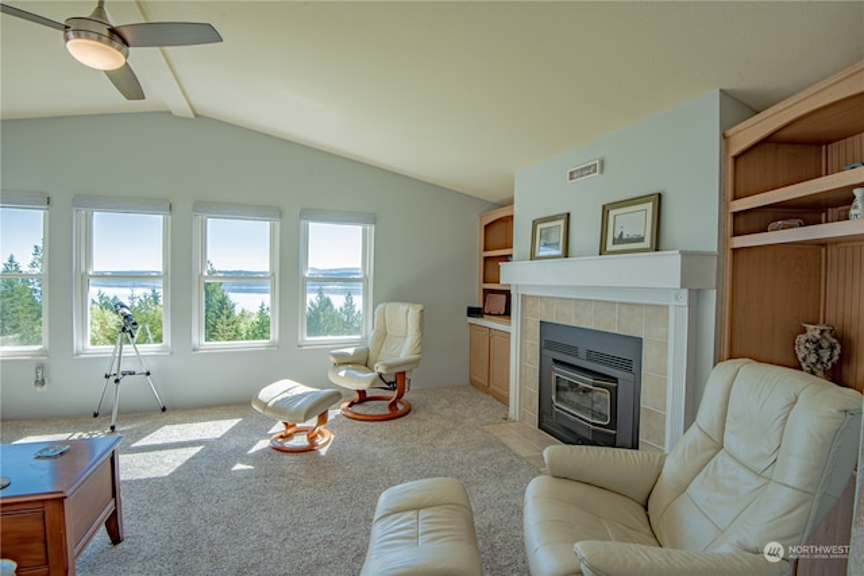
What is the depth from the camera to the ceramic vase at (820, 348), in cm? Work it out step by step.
Opposite edges: (818, 324), (818, 377)
Real size parallel to the image plane ≈ 26.8 cm
Apparent size = 377 - 324 = 53 px
Focal length ≈ 410 px
Distance = focal length · real size / apparent size = 410 · 26.8 / 53 = 207.3 cm
